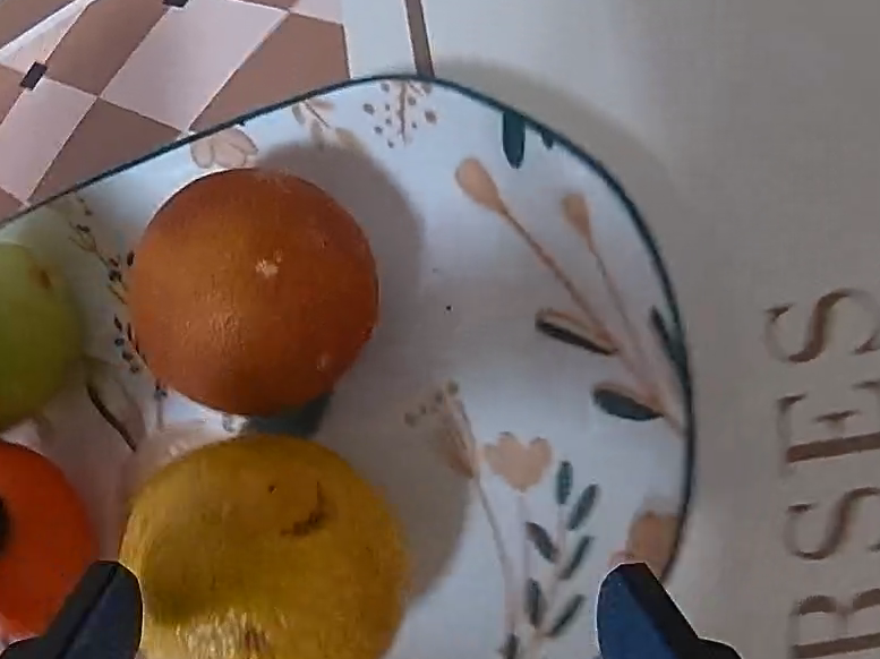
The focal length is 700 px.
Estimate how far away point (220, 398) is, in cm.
14.5
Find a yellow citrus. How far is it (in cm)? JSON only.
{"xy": [263, 573], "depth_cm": 12.0}
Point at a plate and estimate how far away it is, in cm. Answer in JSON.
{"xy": [609, 294], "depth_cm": 13.5}
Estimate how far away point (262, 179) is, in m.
0.136
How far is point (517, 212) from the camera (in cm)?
14.8
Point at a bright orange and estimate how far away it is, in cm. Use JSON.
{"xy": [36, 533], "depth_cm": 17.2}
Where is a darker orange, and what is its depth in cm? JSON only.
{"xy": [251, 289], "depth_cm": 13.0}
